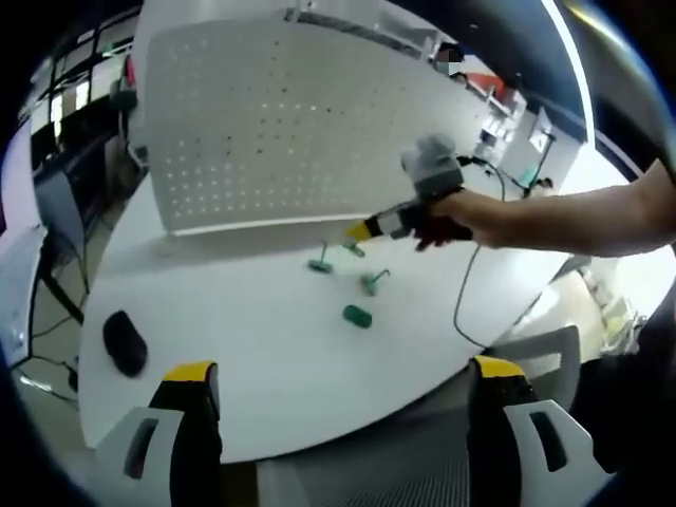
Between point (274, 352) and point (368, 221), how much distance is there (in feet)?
0.68

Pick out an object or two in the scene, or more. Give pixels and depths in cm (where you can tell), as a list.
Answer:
- black cable (464, 285)
- white perforated mounting plate (275, 116): 28.0 cm
- black mouse (126, 343)

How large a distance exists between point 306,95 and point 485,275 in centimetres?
54.0

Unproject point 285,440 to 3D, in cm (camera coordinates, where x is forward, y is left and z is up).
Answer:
(17.9, 6.1, -20.0)

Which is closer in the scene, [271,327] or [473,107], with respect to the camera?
[271,327]

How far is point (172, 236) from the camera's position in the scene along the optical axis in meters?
0.34

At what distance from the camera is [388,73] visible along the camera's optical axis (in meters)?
0.28

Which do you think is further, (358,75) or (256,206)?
(256,206)

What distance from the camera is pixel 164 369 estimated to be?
0.19 m

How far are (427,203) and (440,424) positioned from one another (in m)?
0.29

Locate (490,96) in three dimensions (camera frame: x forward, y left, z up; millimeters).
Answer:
(2254, -2364, 2548)

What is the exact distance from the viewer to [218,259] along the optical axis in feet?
1.11

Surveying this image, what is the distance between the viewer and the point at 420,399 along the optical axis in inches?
9.58

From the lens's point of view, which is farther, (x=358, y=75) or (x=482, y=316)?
(x=482, y=316)

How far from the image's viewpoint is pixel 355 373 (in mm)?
259

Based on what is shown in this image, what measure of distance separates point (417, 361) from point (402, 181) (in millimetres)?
382

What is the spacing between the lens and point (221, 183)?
0.32 m

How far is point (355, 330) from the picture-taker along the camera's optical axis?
1.004ft
